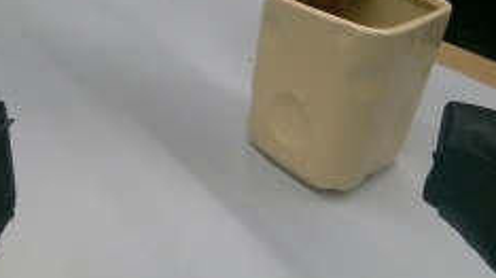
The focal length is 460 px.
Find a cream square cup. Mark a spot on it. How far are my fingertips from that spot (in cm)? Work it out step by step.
Where the fingertips would meet: at (218, 115), depth ≈ 11.2 cm
Cream square cup: at (342, 66), depth ≈ 22.8 cm
Ahead = object depth - fingertip depth = 22.8 - 11.2 = 11.6 cm
Right of the fingertips ≈ 7.1 cm
Down from the fingertips ≈ -1.7 cm
Straight-line distance = sqrt(ahead^2 + right^2 + down^2) = sqrt(11.6^2 + 7.1^2 + (-1.7)^2) = 13.7 cm
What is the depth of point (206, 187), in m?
0.278
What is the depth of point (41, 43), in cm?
43.0
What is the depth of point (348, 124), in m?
0.242
